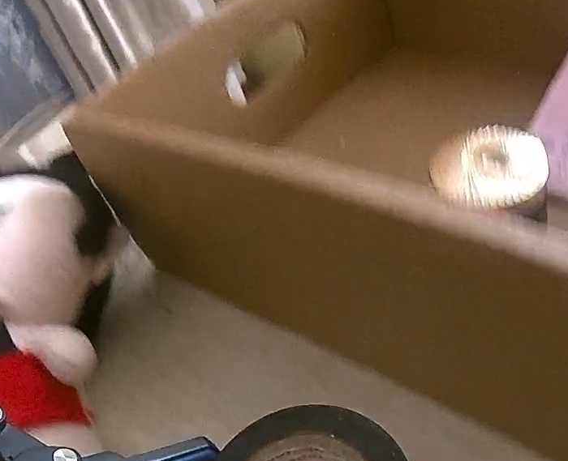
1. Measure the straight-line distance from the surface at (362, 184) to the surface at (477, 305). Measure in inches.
2.0
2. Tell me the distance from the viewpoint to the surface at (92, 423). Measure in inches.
11.7
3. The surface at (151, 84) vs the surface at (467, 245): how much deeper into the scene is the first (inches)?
6.8
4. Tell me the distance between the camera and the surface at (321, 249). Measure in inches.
8.5
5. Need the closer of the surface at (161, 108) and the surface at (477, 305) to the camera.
surface at (477, 305)
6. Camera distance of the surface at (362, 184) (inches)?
7.2
